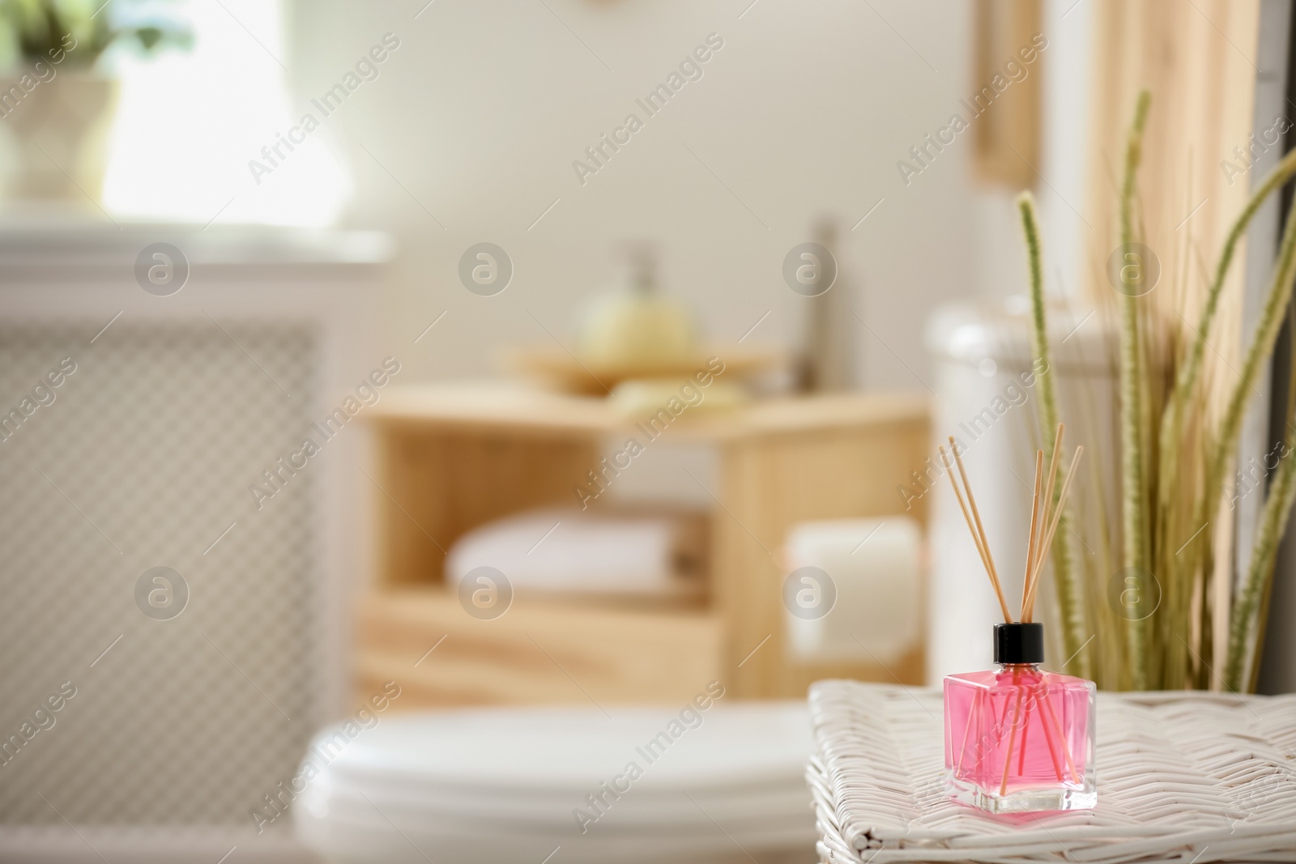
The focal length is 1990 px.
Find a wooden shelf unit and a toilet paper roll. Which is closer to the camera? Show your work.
Wooden shelf unit: at (616, 640), depth ≈ 170.7 cm
Toilet paper roll: at (853, 589), depth ≈ 154.0 cm
Compare the depths: 154.0 < 170.7
Answer: toilet paper roll
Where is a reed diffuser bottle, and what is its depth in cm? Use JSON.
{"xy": [1019, 697], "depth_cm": 95.4}
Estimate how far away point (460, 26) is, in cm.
204.9
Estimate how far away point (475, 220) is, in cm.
208.7
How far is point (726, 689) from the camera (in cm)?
166.9
